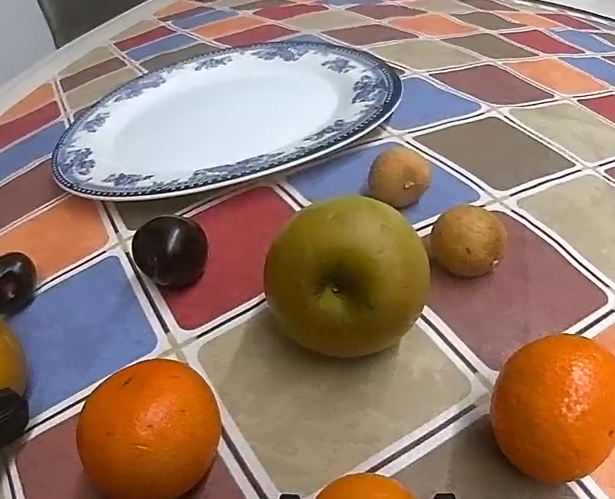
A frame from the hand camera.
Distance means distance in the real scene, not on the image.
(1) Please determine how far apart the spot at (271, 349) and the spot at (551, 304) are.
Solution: Roughly 0.103 m.
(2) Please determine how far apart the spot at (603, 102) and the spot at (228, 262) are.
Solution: Roughly 0.302 m.
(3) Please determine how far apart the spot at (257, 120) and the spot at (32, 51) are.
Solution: Roughly 1.095 m.
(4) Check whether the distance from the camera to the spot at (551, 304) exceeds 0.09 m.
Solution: Yes.
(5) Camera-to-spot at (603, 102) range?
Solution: Roughly 0.314 m.
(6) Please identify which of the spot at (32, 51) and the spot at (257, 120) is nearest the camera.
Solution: The spot at (257, 120).
